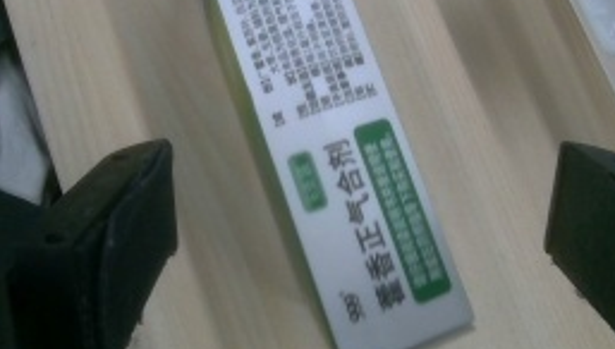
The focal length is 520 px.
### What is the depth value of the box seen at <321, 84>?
10.2 cm

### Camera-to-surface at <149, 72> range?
19.0 cm

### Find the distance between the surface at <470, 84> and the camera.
20.4 cm

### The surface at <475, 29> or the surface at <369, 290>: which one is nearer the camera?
the surface at <369, 290>

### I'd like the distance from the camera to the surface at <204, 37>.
19.4 cm

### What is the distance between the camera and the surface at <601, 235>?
8.6 cm

